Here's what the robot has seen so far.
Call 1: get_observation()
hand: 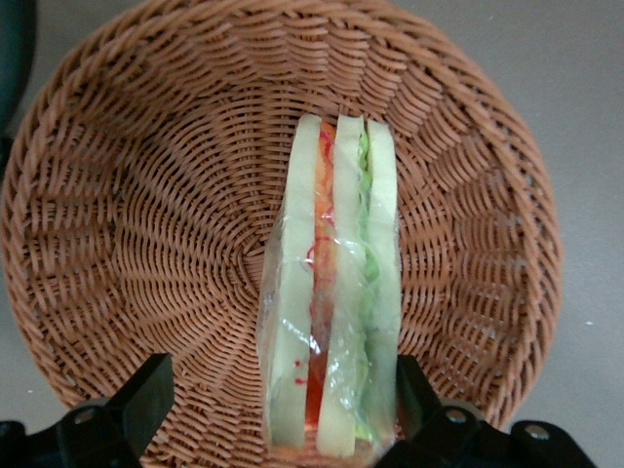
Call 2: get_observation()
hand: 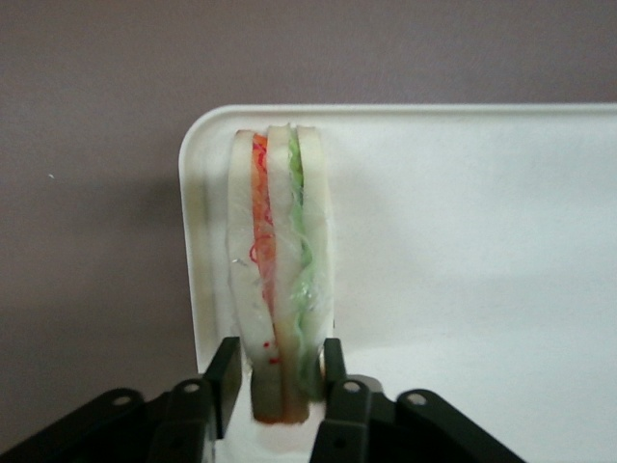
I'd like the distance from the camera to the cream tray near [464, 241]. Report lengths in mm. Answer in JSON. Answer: {"result_mm": 238}
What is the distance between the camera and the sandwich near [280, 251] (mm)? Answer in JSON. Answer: {"result_mm": 147}
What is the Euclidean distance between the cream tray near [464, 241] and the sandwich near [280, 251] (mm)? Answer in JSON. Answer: {"result_mm": 142}
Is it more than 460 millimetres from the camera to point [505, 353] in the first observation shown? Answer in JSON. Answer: {"result": false}
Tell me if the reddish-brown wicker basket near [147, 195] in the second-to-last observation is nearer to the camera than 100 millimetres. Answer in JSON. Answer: {"result": false}
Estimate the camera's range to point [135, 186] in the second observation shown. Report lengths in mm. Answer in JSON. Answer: {"result_mm": 230}
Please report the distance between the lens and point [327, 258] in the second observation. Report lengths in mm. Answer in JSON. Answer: {"result_mm": 152}
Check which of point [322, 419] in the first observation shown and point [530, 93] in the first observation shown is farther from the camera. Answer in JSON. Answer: {"result": "point [530, 93] in the first observation shown"}
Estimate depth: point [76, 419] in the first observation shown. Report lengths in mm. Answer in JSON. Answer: {"result_mm": 102}
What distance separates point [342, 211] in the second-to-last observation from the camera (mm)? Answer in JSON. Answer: {"result_mm": 159}
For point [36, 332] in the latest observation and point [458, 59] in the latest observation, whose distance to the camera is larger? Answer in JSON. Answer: {"result": "point [36, 332] in the latest observation"}
